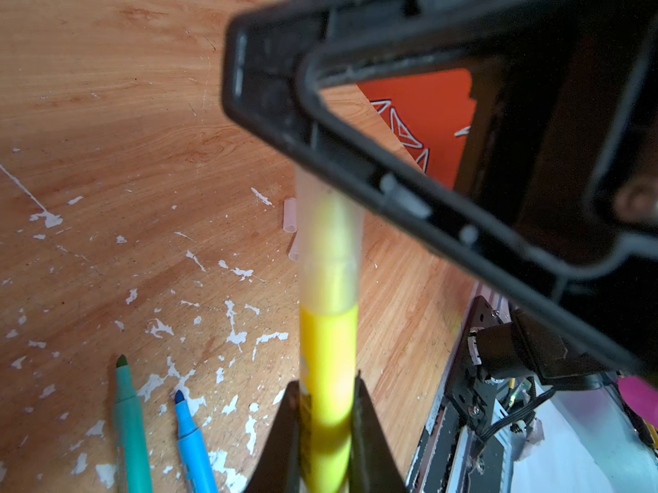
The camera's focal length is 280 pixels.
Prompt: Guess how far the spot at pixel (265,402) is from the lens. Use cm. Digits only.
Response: 22.4

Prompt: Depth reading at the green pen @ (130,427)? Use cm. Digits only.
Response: 16.4

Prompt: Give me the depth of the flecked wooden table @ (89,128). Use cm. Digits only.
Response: 23.2

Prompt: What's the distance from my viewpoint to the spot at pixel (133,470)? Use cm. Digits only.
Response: 15.8

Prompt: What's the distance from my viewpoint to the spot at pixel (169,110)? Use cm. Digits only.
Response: 28.6

